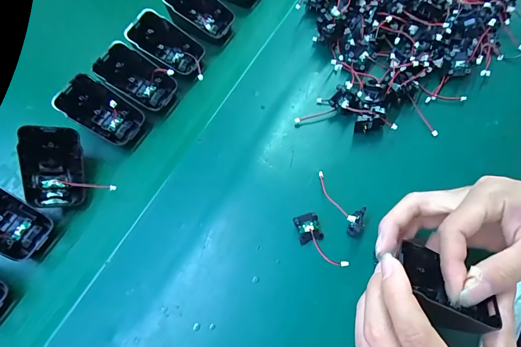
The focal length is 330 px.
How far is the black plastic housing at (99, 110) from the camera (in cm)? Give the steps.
Edges: (64, 88), (142, 137)
True span ≈ 8.8 cm
Apparent span = √((142 - 64)² + (137 - 88)²) = 92 px
Depth = focal length × true span / apparent span = 330 × 8.8 / 92 = 31.6 cm
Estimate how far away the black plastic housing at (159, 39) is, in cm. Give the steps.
Edges: (131, 23), (201, 72)
True span ≈ 8.9 cm
Apparent span = √((201 - 131)² + (72 - 23)²) = 85 px
Depth = focal length × true span / apparent span = 330 × 8.9 / 85 = 34.6 cm
